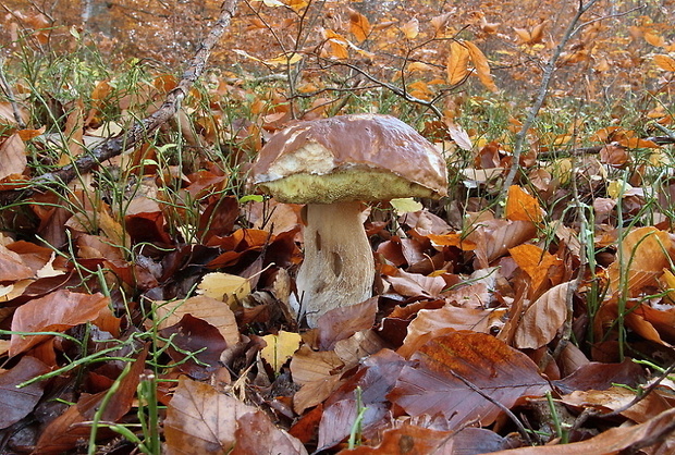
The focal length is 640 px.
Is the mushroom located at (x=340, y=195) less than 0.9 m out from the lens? Yes
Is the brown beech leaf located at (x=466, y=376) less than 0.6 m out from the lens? Yes
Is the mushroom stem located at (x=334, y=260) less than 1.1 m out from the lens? Yes
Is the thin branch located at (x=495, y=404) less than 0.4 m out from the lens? Yes
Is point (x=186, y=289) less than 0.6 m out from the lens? Yes
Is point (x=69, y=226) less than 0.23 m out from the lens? No
